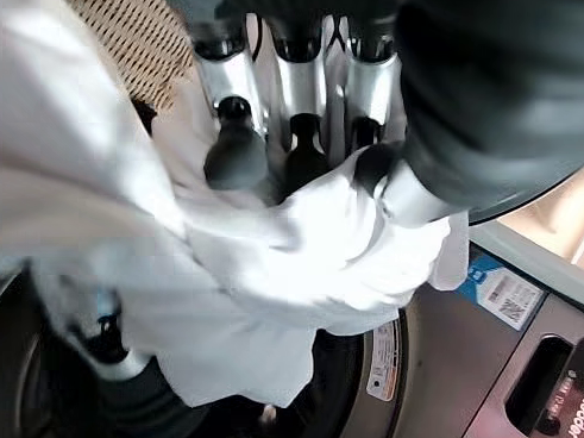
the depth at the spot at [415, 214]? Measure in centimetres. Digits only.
9.4
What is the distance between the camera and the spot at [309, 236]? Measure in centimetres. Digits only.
11.4
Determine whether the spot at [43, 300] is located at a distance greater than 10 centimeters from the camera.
yep
